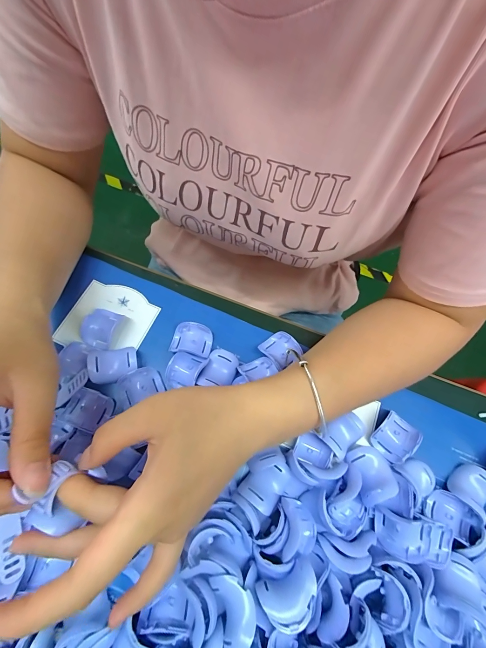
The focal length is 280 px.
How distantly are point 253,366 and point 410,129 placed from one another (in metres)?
0.204

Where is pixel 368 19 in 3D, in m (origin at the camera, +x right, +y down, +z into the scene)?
(0.057, -0.138, 0.128)

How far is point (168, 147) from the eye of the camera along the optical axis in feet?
0.667

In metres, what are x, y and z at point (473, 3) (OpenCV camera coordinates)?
(0.096, -0.133, 0.118)

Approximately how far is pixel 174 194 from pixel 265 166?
0.262 feet

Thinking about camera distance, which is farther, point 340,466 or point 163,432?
point 340,466

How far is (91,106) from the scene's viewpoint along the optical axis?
240 mm

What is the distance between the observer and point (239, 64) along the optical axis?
0.158m

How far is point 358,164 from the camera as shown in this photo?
170mm

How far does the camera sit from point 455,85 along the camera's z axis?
0.442 ft

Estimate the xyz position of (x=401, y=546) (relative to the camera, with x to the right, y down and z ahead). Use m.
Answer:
(0.118, 0.166, 0.211)

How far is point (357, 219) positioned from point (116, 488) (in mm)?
226

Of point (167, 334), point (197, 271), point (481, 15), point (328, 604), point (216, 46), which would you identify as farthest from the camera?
point (197, 271)

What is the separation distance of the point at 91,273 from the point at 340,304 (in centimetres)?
32.6

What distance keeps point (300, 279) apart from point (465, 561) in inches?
11.78

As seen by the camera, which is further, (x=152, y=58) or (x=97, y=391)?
(x=97, y=391)

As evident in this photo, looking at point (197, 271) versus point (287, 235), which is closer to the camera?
point (287, 235)

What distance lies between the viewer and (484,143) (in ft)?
0.496

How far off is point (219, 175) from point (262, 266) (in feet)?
0.522

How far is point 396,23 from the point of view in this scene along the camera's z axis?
0.418ft

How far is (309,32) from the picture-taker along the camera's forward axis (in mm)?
138

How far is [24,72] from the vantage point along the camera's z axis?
0.213m

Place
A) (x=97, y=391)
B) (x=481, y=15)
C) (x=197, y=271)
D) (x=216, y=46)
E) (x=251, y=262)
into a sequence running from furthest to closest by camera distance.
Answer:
(x=197, y=271)
(x=251, y=262)
(x=97, y=391)
(x=216, y=46)
(x=481, y=15)
